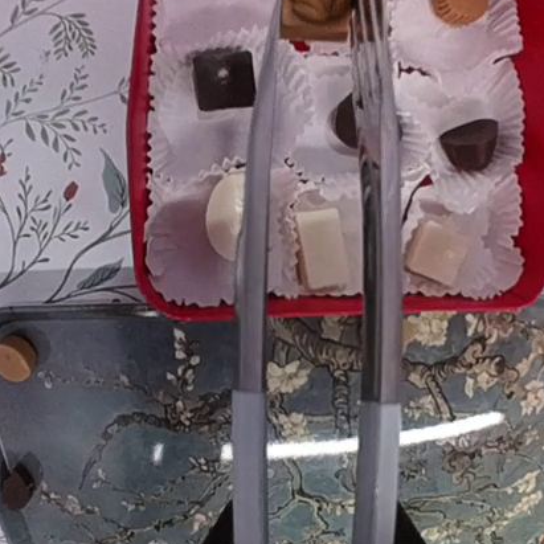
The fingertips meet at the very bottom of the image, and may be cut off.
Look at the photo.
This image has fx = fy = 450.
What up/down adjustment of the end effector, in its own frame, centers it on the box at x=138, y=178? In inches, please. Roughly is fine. 2 inches up.
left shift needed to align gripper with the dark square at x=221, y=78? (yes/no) Yes.
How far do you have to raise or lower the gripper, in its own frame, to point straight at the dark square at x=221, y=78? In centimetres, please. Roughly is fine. 9 centimetres up.
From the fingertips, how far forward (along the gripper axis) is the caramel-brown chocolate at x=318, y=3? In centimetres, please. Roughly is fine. About 6 centimetres.
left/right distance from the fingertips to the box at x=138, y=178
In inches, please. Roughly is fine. 3 inches to the left.
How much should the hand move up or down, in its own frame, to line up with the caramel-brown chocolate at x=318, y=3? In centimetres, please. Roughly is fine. 11 centimetres up.
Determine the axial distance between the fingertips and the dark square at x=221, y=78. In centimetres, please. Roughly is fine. About 15 centimetres.
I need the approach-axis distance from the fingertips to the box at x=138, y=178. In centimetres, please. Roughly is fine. About 11 centimetres.
